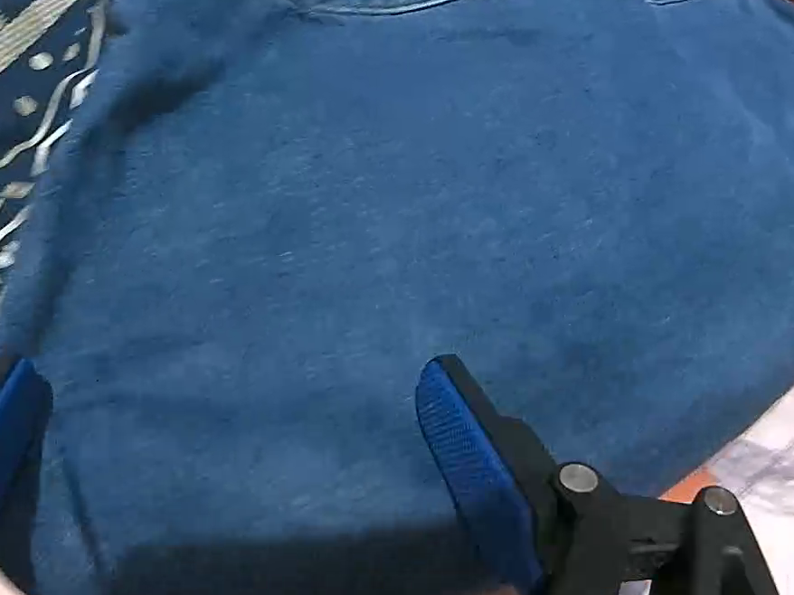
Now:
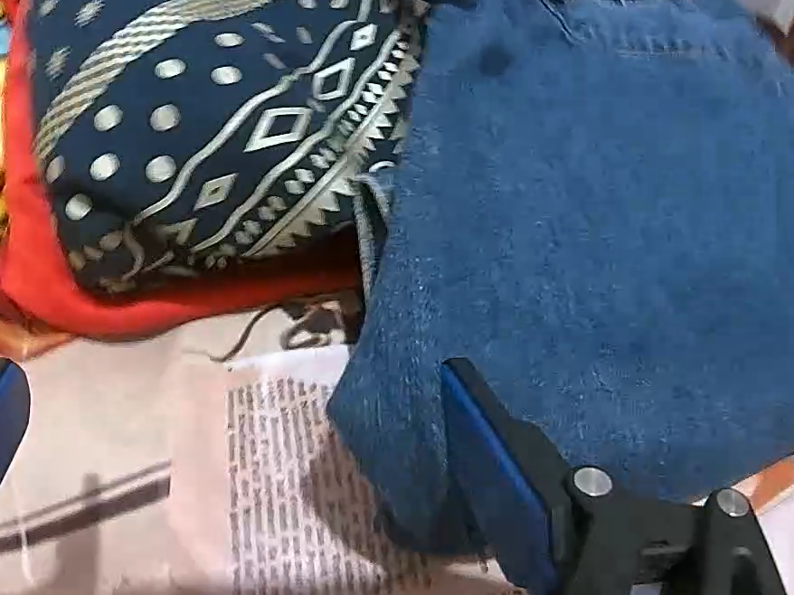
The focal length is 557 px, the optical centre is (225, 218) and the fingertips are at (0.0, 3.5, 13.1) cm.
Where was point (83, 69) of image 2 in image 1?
out of view
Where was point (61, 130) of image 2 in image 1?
out of view
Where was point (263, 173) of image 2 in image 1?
out of view
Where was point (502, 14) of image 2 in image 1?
[180, 27]
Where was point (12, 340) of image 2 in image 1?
out of view
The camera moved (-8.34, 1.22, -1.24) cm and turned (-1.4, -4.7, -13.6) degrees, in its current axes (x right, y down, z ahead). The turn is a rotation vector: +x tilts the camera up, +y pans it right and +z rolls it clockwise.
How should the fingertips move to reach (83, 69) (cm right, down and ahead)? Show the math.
Match in image 1: out of view, so can't triangulate
Depth by eye ≈ 18.8 cm
Right of the camera ≈ -5.0 cm
Down from the camera ≈ -5.3 cm
Offset = (right, down, depth) - fingertips = (-5.0, -5.3, 18.8) - (0.0, 3.5, 13.1) = (-5.0, -8.8, 5.7) cm
Between the fingers? no
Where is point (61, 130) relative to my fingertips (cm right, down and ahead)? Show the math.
Match in image 1: out of view, so can't triangulate
Depth by eye ≈ 18.8 cm
Right of the camera ≈ -5.7 cm
Down from the camera ≈ -3.1 cm
Offset = (right, down, depth) - fingertips = (-5.7, -3.1, 18.8) - (0.0, 3.5, 13.1) = (-5.7, -6.6, 5.7) cm
Between the fingers? no
